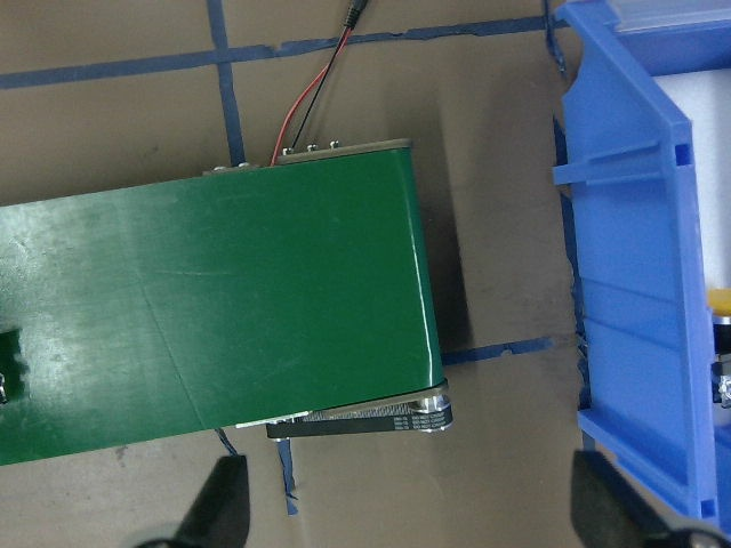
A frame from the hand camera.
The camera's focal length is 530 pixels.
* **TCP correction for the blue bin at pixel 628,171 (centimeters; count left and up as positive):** -13.4, +10.3
